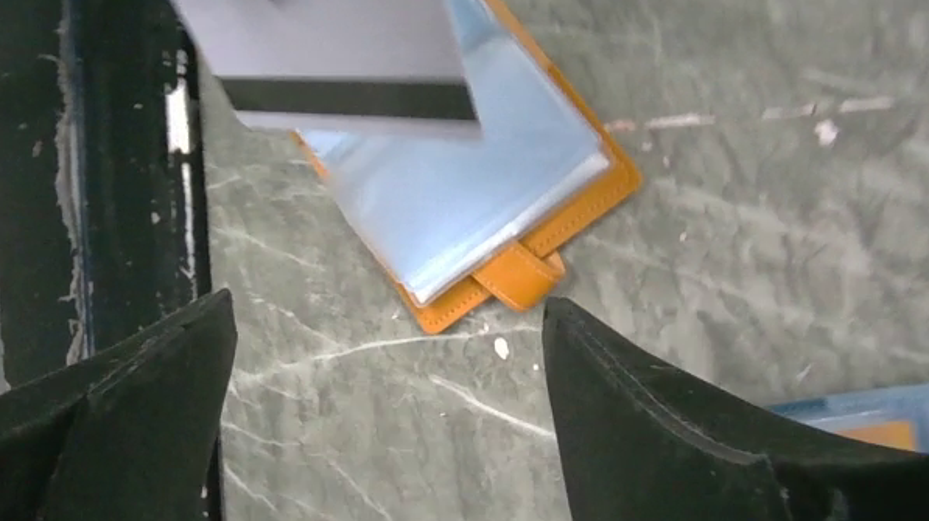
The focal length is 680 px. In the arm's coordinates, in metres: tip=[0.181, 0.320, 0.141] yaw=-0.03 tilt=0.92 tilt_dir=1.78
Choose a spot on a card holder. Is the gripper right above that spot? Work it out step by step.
Card holder: at (515, 274)
Spot straight below the gripper: (489, 280)
Offset right in the picture: about 0.011 m
Offset up in the picture: about 0.002 m
Picture right, in the arm's axes = (cos(yaw), sin(yaw)) = (cos(-0.03), sin(-0.03)) = (1.000, -0.030)
Picture up, in the arm's axes = (-sin(yaw), cos(yaw)) = (0.030, 1.000)
Move = offset right * picture right + offset up * picture up = 0.011 * (1.000, -0.030) + 0.002 * (0.030, 1.000) = (0.011, 0.002) m
New position = tip + move = (0.181, 0.320) + (0.011, 0.002) = (0.192, 0.322) m
Distance to move = sqrt(0.011^2 + 0.002^2) = 0.011 m
Lined up (within 0.02 m)? 0.011 < 0.02, so yes
